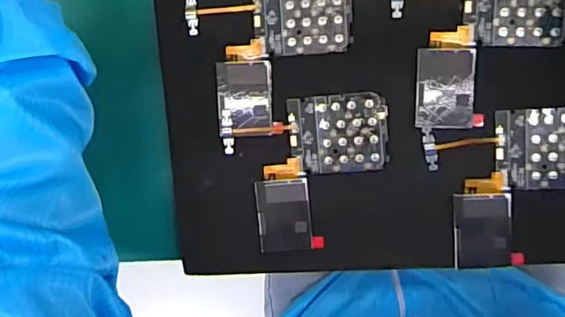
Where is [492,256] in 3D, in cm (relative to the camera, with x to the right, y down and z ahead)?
(16.8, 7.9, 42.8)

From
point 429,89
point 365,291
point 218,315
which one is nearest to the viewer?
point 429,89

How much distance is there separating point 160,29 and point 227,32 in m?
0.06

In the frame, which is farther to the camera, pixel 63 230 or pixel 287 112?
pixel 287 112

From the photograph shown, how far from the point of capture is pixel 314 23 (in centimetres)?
42.2

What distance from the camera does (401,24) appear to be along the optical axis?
1.371 feet

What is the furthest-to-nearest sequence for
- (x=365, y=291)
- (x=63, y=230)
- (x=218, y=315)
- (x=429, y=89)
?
(x=218, y=315) → (x=365, y=291) → (x=429, y=89) → (x=63, y=230)

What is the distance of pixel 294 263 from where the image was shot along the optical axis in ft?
1.48

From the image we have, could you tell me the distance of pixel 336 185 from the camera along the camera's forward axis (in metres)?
0.44

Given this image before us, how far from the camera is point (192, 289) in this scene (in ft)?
2.19

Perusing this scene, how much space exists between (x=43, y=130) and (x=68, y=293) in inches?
4.35

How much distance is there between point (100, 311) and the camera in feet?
1.12

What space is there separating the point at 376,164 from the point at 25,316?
10.60 inches

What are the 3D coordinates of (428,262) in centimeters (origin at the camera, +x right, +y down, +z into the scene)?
(11.8, 8.4, 43.1)

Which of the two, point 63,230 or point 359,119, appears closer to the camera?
point 63,230

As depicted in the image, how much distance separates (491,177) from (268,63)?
0.654ft

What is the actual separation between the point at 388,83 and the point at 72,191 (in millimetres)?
252

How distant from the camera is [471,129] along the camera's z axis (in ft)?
1.37

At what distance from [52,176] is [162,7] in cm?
16.8

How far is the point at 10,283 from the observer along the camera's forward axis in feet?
0.99

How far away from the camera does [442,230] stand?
0.43 m

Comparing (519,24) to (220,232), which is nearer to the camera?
(519,24)

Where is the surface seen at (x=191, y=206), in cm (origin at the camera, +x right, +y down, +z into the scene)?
(-7.7, 4.1, 45.6)
